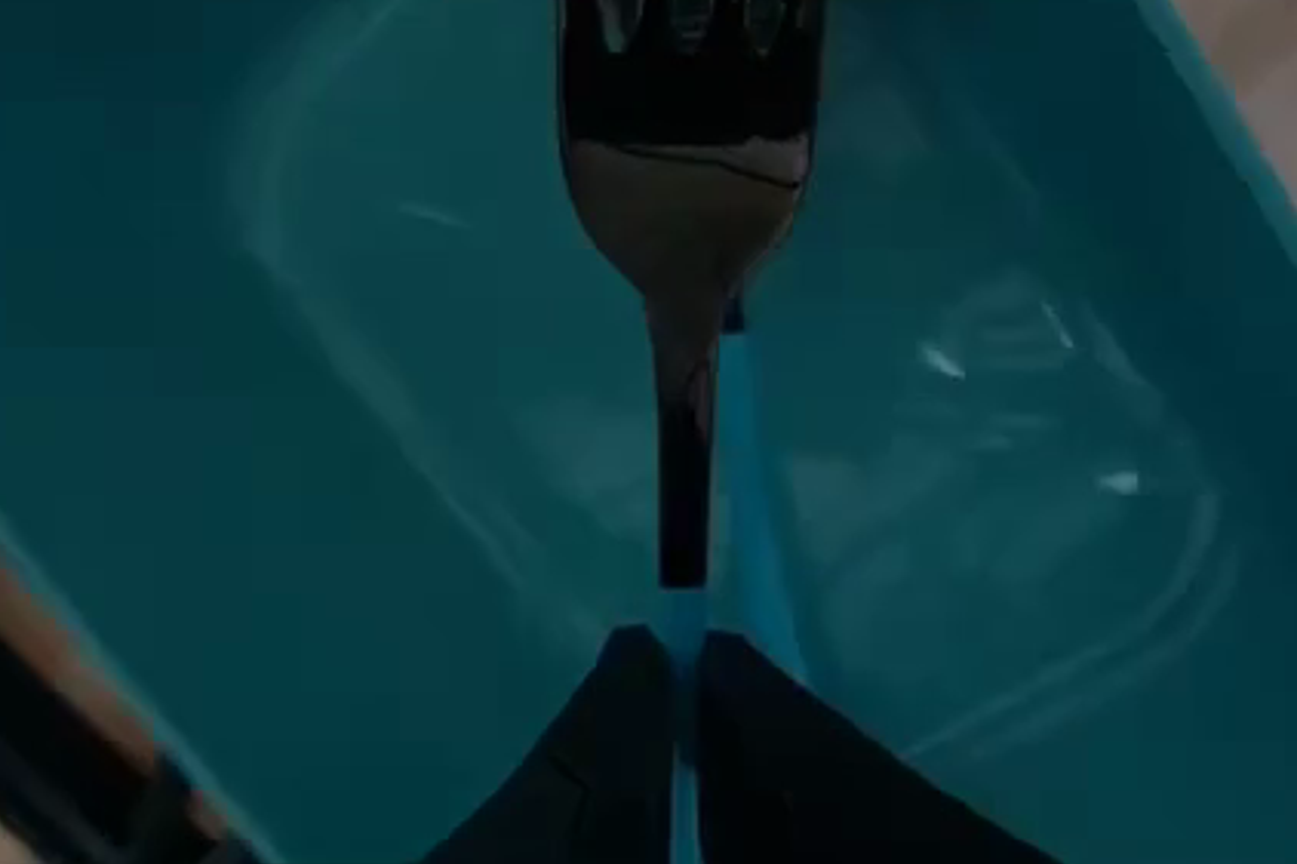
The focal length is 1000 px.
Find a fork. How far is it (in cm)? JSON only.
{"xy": [680, 106], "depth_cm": 9.2}
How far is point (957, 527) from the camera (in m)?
0.178
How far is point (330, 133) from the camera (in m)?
0.174
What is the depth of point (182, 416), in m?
0.156
